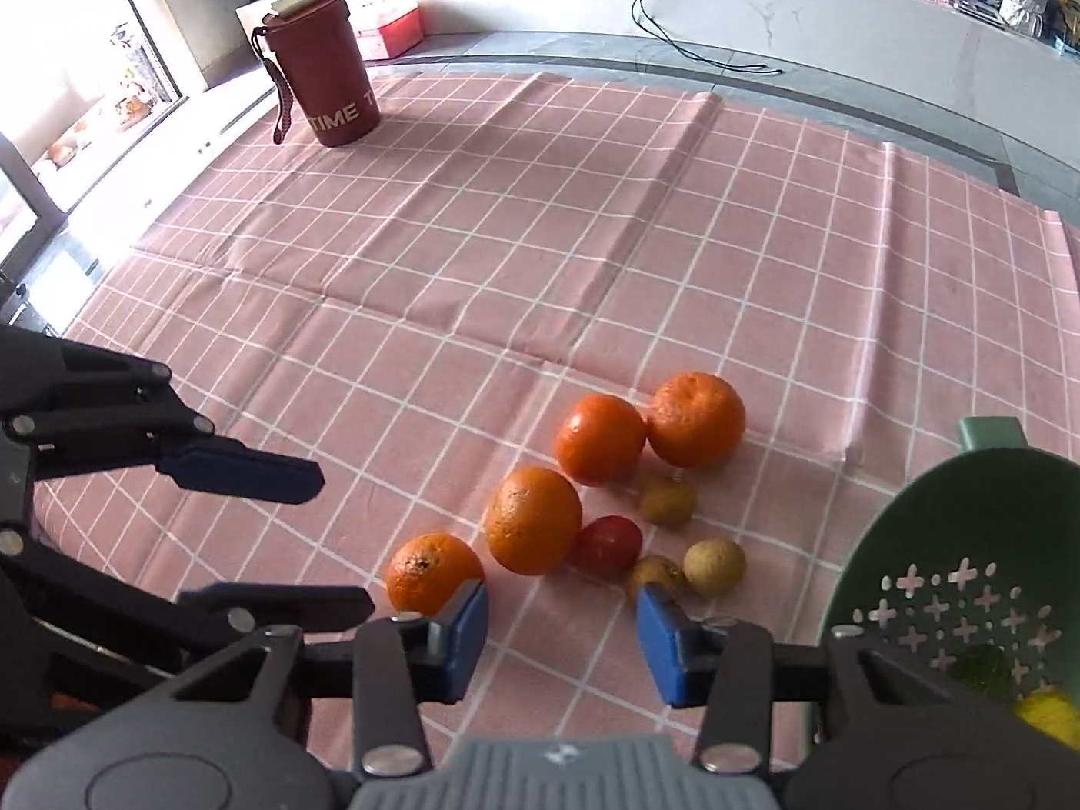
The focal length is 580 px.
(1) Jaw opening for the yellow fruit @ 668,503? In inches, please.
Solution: 1.0 in
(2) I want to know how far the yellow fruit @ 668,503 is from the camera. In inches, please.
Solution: 9.8 in
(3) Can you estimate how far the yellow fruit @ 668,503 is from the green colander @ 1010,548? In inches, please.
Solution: 6.6 in
